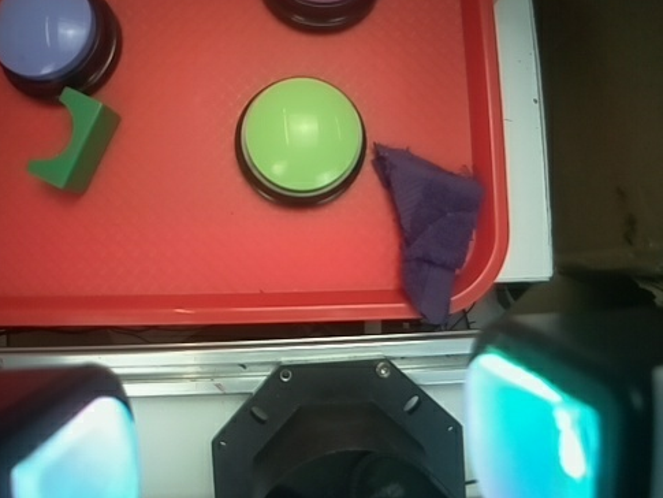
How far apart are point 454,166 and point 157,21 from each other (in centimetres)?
22.9

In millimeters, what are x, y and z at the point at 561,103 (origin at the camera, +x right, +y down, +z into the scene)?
(166, -104, 323)

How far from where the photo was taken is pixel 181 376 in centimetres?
28.1

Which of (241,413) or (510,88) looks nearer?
(241,413)

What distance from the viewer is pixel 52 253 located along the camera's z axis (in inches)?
11.20

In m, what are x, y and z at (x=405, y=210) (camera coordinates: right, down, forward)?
(0.048, -0.025, 0.294)

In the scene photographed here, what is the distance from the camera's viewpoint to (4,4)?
0.26 m

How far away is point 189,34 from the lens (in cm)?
29.7

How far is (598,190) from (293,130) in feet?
0.74

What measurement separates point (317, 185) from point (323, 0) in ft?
0.39

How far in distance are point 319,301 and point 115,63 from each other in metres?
0.21

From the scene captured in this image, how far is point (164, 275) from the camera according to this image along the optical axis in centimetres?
29.0

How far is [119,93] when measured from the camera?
11.50 inches

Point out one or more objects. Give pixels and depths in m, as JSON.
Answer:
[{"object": "block", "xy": [73, 141], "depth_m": 0.262}]

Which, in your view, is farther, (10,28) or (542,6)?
(542,6)

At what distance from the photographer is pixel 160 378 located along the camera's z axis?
0.921ft

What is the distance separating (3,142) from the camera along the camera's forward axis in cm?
28.5
